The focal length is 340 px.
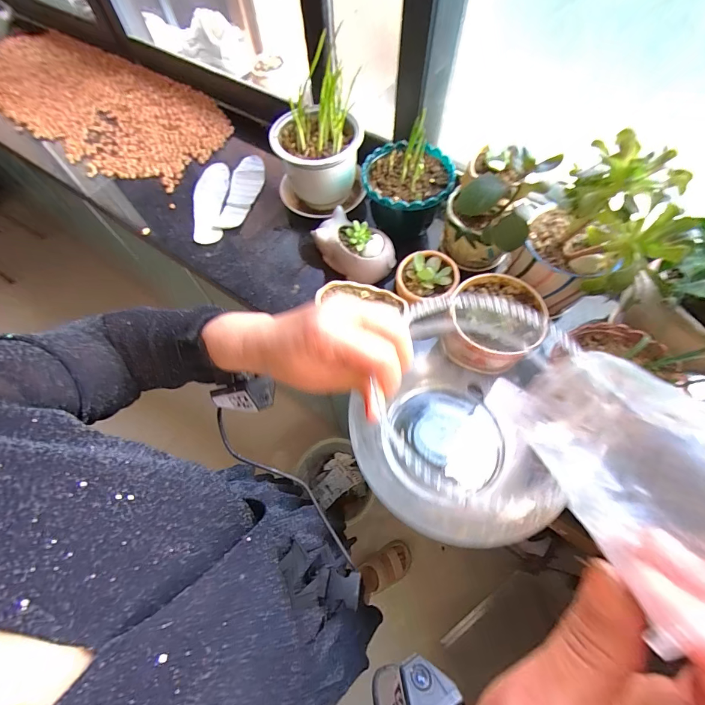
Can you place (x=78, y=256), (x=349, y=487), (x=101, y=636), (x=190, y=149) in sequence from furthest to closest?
(x=78, y=256) → (x=349, y=487) → (x=190, y=149) → (x=101, y=636)

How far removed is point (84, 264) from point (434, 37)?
186.8cm

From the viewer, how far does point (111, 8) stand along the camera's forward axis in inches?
28.70

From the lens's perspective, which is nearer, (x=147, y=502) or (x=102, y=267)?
(x=147, y=502)

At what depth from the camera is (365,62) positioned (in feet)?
1.994

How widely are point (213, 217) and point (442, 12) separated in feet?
1.607

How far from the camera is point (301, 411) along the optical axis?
1.360m

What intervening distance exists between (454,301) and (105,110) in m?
0.984

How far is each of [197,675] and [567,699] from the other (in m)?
0.174

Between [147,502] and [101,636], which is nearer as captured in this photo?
[101,636]

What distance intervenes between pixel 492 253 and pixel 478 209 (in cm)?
10.8

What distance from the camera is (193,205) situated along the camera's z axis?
689mm

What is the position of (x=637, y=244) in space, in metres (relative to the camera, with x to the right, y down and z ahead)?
(0.318, -0.120, 0.380)

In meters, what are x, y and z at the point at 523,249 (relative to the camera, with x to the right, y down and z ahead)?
(0.240, -0.145, 0.479)

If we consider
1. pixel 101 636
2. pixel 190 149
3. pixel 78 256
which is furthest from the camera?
pixel 78 256

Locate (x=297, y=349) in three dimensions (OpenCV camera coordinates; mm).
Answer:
(-35, -2, 222)

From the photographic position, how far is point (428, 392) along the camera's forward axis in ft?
1.093

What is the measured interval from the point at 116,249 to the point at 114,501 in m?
1.820

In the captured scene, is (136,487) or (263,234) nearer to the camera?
(136,487)

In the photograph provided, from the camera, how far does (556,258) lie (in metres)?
0.461

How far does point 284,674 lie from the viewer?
213 millimetres

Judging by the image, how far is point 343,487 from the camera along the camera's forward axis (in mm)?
1144

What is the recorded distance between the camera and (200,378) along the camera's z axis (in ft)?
1.062
